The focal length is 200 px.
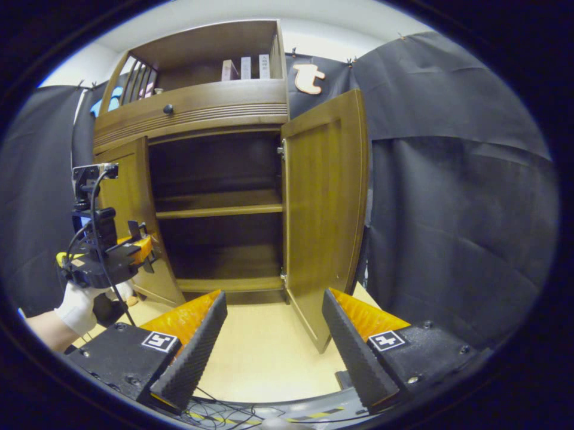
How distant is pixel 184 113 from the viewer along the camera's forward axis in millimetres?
339

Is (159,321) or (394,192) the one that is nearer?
(159,321)

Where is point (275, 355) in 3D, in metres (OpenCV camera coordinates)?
(-0.020, 0.414, 0.369)

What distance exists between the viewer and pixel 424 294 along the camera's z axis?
650 millimetres

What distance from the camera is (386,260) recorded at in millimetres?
962

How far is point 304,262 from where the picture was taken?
1.233 feet

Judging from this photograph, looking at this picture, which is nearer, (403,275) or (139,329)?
(139,329)

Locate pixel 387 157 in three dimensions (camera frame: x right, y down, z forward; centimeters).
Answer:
(53.7, -34.6, 86.7)

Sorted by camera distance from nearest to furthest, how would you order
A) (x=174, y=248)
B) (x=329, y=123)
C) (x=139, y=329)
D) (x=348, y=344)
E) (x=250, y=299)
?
(x=139, y=329) < (x=348, y=344) < (x=329, y=123) < (x=250, y=299) < (x=174, y=248)

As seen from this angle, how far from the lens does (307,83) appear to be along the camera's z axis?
855mm

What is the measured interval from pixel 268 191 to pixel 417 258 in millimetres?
748

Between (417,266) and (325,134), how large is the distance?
839mm

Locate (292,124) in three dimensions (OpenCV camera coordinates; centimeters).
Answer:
(1.4, -19.8, 33.0)

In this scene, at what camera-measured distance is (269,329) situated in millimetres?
464

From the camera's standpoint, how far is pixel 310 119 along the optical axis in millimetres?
261

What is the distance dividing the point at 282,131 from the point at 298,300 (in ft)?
1.52

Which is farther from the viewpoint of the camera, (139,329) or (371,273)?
(371,273)

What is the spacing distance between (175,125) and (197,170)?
0.32 meters

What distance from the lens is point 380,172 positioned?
95.9 centimetres

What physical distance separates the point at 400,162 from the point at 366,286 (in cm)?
95.1

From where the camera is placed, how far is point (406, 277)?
0.78m

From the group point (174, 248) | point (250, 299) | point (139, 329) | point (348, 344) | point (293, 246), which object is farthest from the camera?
point (174, 248)

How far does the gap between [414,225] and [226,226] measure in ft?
2.77
